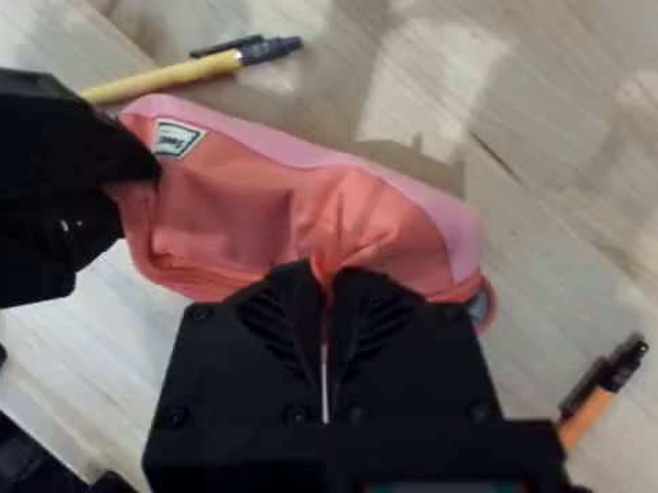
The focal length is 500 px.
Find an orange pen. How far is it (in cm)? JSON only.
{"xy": [609, 375], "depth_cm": 27.4}
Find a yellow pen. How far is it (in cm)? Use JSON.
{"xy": [250, 49], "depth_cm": 26.1}
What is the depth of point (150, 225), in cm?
23.5
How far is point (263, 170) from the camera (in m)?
0.229
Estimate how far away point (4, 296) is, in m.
0.198
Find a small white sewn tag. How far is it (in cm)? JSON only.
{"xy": [176, 136], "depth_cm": 23.7}
